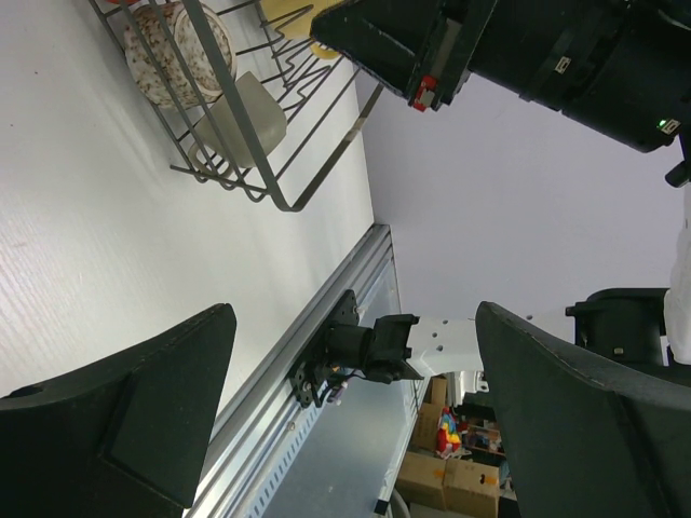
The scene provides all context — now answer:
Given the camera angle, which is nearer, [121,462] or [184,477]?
[121,462]

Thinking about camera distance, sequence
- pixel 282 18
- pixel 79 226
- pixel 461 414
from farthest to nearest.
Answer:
pixel 461 414 > pixel 282 18 > pixel 79 226

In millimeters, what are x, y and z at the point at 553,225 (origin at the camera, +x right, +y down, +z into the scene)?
(346, -59, 719)

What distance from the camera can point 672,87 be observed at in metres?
0.189

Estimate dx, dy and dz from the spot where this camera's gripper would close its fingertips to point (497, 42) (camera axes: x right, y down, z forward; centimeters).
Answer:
(7.1, -12.6, 5.7)

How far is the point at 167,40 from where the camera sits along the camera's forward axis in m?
0.266

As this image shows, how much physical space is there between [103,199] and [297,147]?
10.63 inches

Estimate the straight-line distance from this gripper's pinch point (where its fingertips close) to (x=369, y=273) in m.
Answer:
0.615

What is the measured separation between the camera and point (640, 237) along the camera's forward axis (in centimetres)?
67.4

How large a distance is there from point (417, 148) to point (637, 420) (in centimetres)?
71.9

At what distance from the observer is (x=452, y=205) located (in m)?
0.772

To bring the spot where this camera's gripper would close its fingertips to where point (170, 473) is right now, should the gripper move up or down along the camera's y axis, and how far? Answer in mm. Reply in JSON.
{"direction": "down", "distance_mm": 31}

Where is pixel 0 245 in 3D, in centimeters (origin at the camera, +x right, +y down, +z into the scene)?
(-20.4, -0.8, 24.2)

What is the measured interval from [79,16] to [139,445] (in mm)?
303

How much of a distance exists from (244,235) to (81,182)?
17.7 centimetres

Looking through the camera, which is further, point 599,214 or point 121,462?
point 599,214

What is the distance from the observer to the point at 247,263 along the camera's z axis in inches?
17.79

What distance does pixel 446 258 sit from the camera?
834 millimetres

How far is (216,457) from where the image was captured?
418 mm

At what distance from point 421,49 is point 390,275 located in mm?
661

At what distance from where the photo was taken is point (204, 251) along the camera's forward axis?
392mm

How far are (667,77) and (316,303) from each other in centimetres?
48.2

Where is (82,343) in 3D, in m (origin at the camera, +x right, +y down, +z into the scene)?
(-0.187, 0.058, 0.290)

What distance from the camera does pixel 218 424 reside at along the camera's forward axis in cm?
43.4

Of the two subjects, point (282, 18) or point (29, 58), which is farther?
point (282, 18)

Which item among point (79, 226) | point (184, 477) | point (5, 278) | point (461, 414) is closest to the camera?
point (184, 477)

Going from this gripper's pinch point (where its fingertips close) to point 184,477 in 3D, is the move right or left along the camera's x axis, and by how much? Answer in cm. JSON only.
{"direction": "left", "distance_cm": 4.3}
